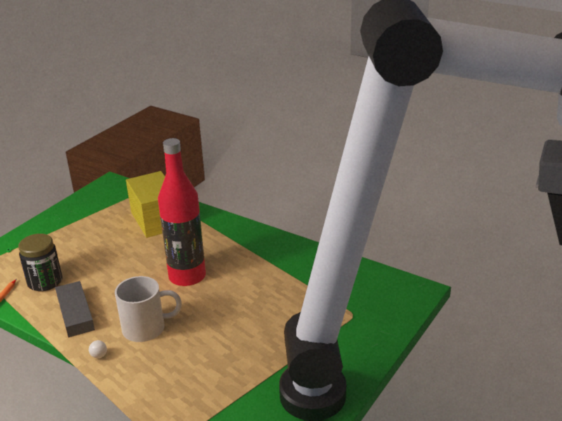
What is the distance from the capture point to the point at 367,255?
110.15 inches

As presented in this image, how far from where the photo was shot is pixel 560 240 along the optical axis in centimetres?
109.4

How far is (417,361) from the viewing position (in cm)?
231.8

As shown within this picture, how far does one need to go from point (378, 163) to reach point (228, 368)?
51.0 cm

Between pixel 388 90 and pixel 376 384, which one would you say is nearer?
pixel 388 90

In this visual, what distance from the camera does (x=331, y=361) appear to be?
112.9 centimetres

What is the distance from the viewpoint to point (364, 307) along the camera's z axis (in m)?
1.419

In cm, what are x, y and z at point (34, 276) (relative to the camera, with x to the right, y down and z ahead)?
(-48.0, 12.9, 145.9)

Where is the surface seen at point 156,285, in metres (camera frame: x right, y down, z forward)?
(-0.225, 0.135, 1.353)

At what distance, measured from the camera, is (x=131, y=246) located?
161.0 cm

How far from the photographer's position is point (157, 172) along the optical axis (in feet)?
5.578

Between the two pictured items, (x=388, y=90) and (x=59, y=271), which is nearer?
(x=388, y=90)

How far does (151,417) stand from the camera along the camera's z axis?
1.201 metres

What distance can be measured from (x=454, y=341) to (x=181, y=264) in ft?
4.039

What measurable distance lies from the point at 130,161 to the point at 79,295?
1475 millimetres

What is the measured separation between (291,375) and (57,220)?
808 millimetres

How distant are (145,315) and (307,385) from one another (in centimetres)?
33.9

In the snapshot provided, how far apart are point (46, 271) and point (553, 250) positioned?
1.982m

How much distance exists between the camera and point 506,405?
2.153m

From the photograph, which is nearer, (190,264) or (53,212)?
(190,264)

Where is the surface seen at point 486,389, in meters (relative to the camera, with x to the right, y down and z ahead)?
(0.606, 0.529, 2.208)

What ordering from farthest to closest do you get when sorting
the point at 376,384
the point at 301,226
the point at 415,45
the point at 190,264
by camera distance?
1. the point at 301,226
2. the point at 190,264
3. the point at 376,384
4. the point at 415,45

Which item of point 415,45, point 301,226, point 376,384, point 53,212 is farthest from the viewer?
point 301,226
